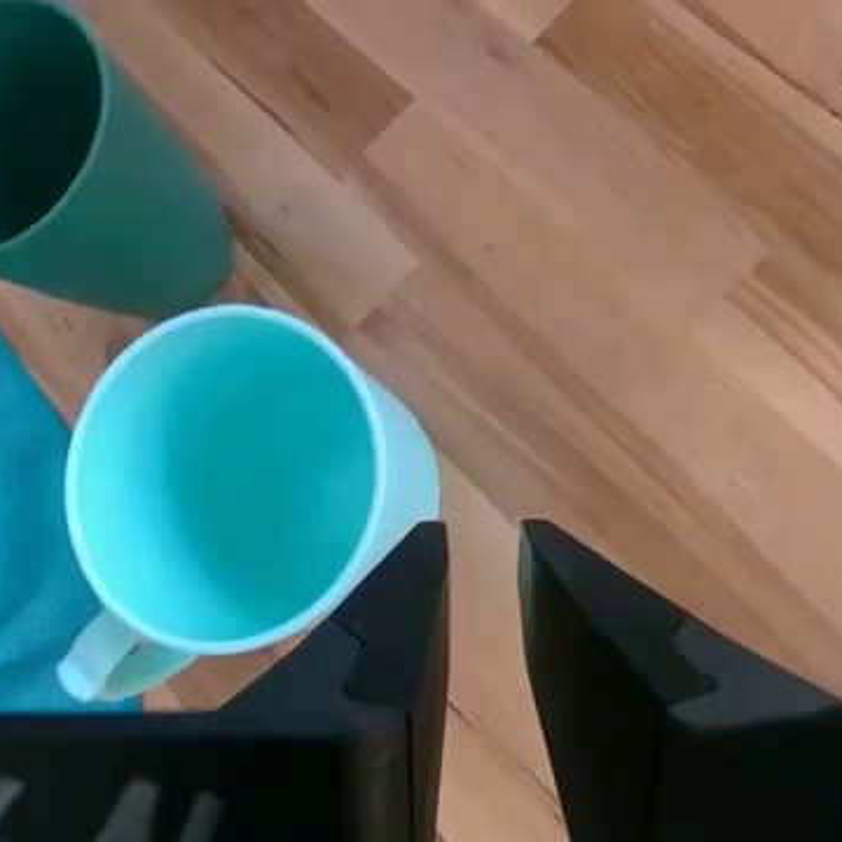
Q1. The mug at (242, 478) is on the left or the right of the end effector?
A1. left

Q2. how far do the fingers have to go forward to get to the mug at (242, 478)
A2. ~0.149 m

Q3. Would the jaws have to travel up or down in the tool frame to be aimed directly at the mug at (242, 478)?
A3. down

